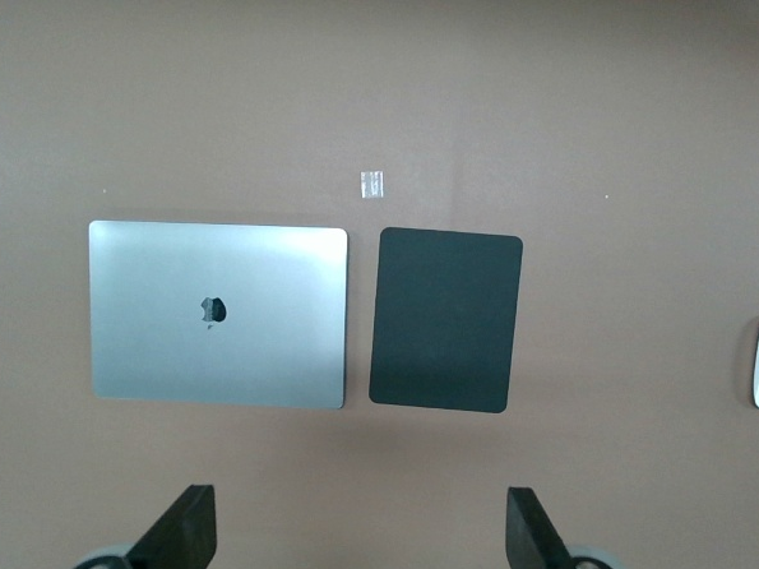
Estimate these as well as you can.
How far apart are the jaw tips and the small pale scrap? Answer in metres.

I'd put it at 0.449 m.

